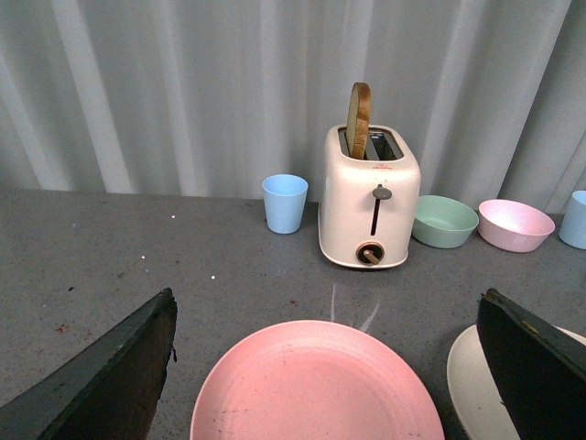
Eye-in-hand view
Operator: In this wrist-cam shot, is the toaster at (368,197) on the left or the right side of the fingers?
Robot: In this image, the toaster at (368,197) sits on the gripper's right.
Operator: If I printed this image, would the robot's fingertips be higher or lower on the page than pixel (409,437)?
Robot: In the image, the robot's fingertips appear higher than pixel (409,437).
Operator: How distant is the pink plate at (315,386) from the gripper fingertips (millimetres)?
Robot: Straight-line range from the fingertips to the pink plate at (315,386): 328mm.
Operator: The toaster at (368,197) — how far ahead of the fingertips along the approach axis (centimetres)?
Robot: Only counting the approach direction, the toaster at (368,197) is forward of the fingertip plane by 36.0cm.
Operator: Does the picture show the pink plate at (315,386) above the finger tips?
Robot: No.
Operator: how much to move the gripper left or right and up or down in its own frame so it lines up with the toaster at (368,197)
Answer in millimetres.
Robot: The alignment correction needed for the toaster at (368,197) in gripper coordinates is 92mm to the right and 141mm down.
